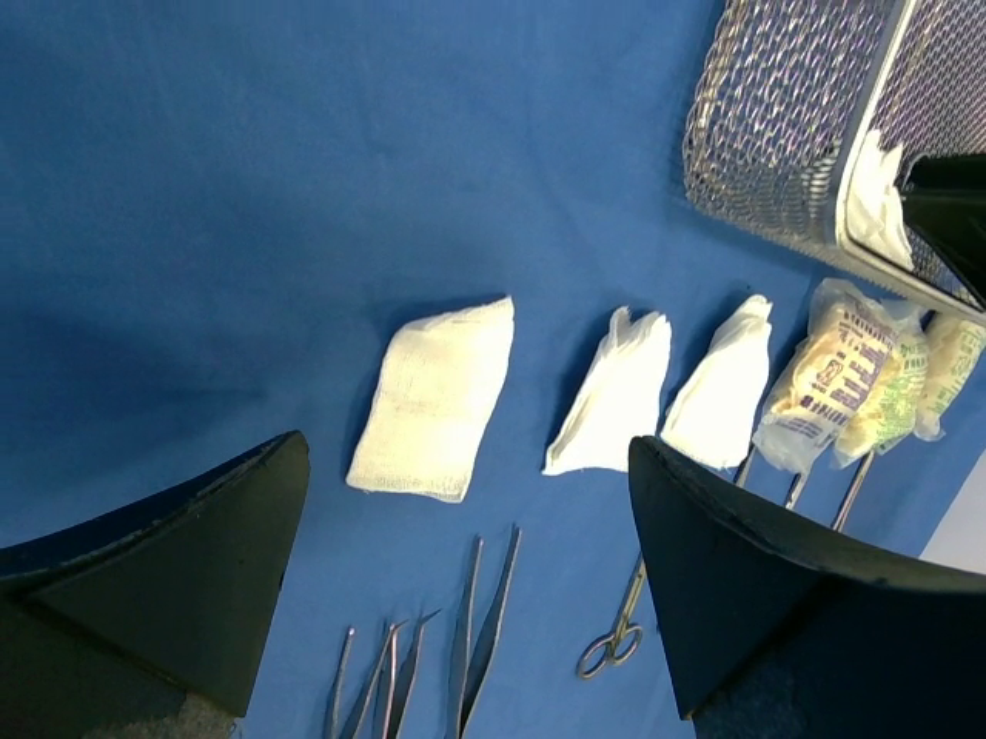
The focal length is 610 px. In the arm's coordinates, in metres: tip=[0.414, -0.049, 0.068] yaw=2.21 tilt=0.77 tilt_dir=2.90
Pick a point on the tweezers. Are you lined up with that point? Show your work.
Tweezers: pixel (470, 670)
Spot straight below the gripper: (383, 380)
Offset right in the image ≈ 0.034 m
Offset up in the image ≈ -0.156 m
Image right, in the arm's axes = (cos(yaw), sin(yaw)) = (cos(2.21), sin(2.21)) = (-0.597, 0.803)
Image up, in the arm's axes = (-sin(yaw), cos(yaw)) = (-0.803, -0.597)
Move = offset right × image right + offset up × image up = 0.034 × (-0.597, 0.803) + (-0.156) × (-0.803, -0.597) = (0.105, 0.120) m
Target = tip + move = (0.414, -0.049) + (0.105, 0.120) = (0.519, 0.071) m
Length of the move = √(0.105² + 0.120²) = 0.159 m
Lined up (within 0.02 m)? 0.159 ≥ 0.02, so no
